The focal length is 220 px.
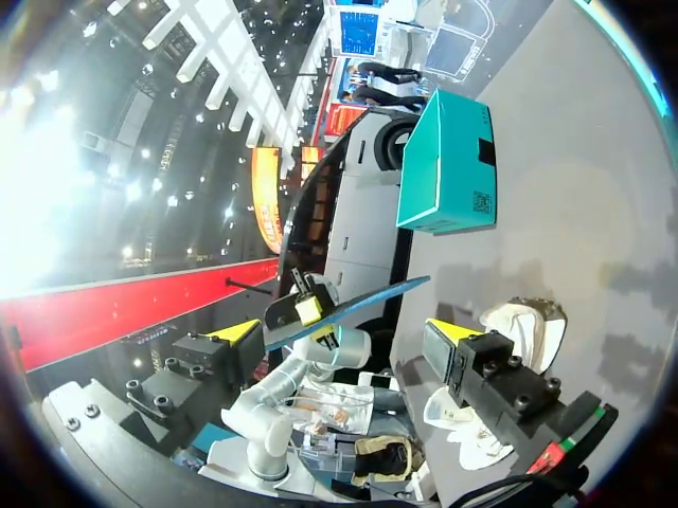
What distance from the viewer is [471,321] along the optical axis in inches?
16.18

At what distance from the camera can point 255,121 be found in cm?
579.7

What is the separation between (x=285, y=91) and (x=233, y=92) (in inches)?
76.74

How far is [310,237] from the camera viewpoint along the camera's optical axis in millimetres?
2769

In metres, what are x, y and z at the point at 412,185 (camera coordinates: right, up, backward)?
(0.242, 0.205, -0.747)

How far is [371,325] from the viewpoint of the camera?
2.65 meters

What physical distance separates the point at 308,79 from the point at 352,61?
5.375 feet

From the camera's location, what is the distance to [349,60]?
580.9 cm

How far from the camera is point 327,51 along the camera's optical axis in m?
5.87

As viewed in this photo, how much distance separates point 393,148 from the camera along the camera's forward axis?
2.67m

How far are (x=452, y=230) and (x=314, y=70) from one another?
329.01 inches

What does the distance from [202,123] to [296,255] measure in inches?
181.19

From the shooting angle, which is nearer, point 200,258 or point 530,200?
point 530,200

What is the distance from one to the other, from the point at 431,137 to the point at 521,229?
0.44m

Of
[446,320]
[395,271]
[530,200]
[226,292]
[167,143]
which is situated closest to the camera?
[530,200]

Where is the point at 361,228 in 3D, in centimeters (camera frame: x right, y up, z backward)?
(21.3, 18.9, -267.3)

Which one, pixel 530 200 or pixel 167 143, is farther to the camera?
pixel 167 143

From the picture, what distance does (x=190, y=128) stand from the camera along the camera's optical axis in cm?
397.3

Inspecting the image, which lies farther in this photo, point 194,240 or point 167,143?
point 194,240

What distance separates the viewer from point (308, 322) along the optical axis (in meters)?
0.24

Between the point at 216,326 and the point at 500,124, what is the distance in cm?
720.1

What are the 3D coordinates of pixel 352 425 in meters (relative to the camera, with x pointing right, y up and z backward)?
(0.054, -1.162, -1.083)

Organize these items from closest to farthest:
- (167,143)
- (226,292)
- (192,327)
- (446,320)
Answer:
(446,320) → (167,143) → (192,327) → (226,292)
